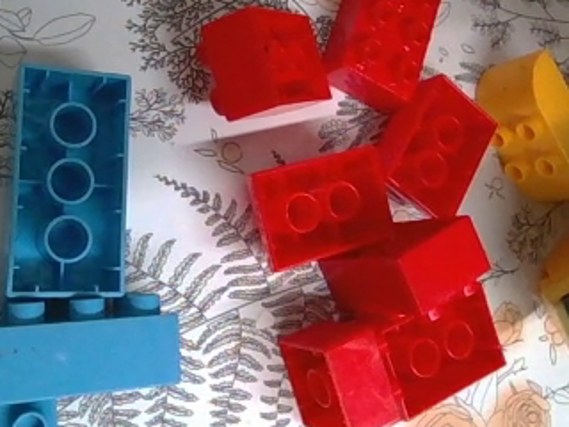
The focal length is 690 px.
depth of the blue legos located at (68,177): 19.6 centimeters
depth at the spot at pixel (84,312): 18.4 centimeters
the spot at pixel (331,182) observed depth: 23.1 centimeters
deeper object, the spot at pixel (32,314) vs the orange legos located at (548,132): the orange legos located at (548,132)
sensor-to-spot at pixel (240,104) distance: 21.4 centimeters
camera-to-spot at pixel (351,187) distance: 23.2 centimeters
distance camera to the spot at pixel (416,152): 24.8 centimeters
